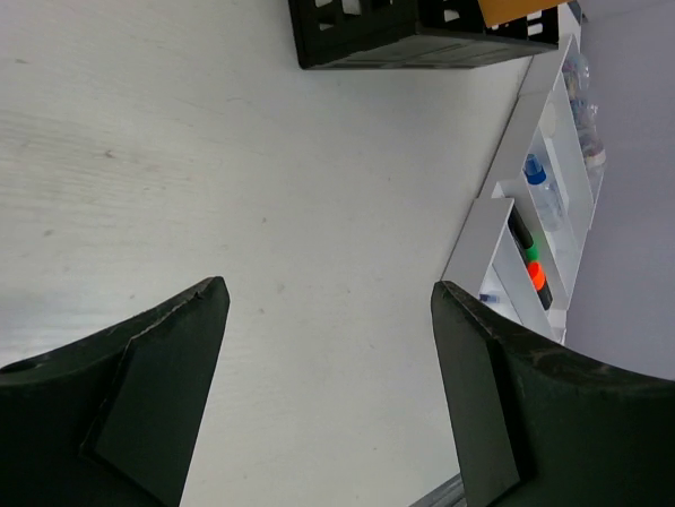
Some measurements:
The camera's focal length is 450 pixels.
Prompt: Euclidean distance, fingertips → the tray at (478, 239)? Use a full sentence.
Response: The separation between the fingertips and the tray at (478, 239) measures 32.2 centimeters.

